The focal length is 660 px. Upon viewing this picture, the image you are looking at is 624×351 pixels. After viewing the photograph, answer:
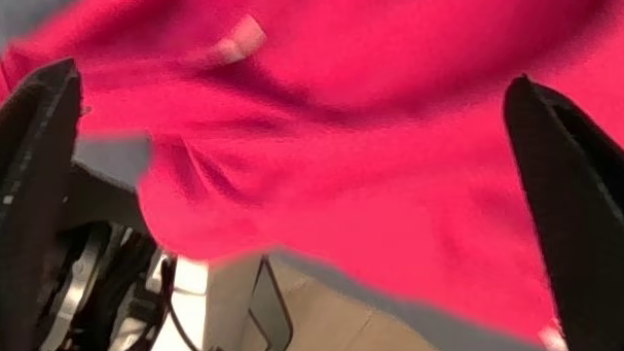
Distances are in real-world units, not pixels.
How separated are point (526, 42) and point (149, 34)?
10.5 cm

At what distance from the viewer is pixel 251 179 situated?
197mm

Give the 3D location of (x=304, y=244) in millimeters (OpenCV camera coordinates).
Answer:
(-3, 21, 213)

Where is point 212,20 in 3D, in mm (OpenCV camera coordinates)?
(-28, -44, 180)

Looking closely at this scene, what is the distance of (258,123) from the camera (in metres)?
0.189

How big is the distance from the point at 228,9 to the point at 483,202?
94mm

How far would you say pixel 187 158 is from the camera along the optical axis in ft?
0.662

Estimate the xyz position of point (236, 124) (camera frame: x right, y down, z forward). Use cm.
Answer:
(-2.2, -1.5, 18.9)

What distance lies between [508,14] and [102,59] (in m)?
0.113

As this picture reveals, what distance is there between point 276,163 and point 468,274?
0.072 metres

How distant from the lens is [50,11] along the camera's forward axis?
178mm

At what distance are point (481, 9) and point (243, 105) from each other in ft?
0.230

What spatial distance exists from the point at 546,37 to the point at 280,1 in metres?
0.073

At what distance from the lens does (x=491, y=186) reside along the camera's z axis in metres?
0.200

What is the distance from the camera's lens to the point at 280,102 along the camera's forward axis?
0.188 m

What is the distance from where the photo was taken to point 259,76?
0.614 ft

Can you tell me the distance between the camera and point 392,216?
8.20 inches

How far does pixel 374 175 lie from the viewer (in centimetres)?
19.3
